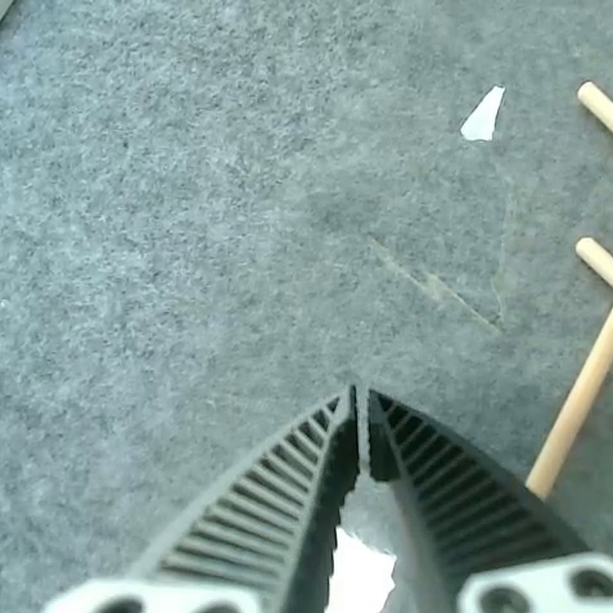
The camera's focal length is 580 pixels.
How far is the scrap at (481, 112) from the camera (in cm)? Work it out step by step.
Real span: about 1.2 cm
Edge pixels: (474, 141), (486, 95)
Span in the image = sqrt((486 - 474)^2 + (141 - 95)^2) = 48 px
Depth = focal length * real span / span in the image = 580 * 1.2 / 48 = 14.5 cm
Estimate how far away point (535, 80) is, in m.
0.15
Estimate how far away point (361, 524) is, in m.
0.13
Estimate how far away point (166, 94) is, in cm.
15.9
